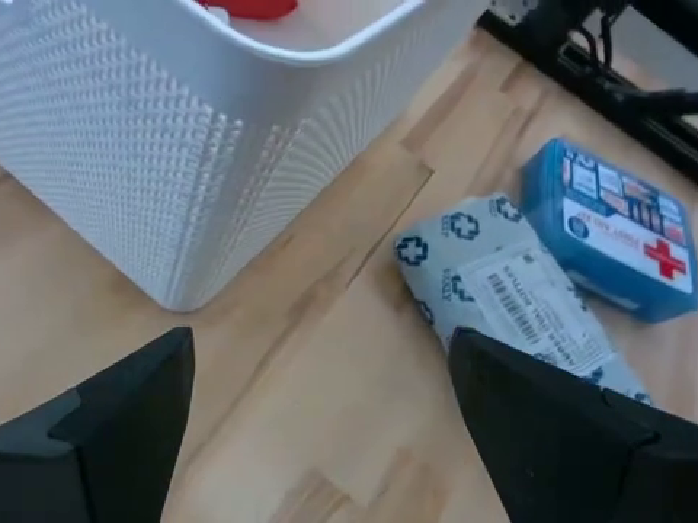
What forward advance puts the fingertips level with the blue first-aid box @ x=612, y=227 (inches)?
12.6 in
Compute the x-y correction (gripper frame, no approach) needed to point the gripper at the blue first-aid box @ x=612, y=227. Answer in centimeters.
29.4 cm to the right and 5.7 cm down
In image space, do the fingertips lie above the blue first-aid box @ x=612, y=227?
no
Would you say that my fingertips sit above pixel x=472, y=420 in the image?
yes
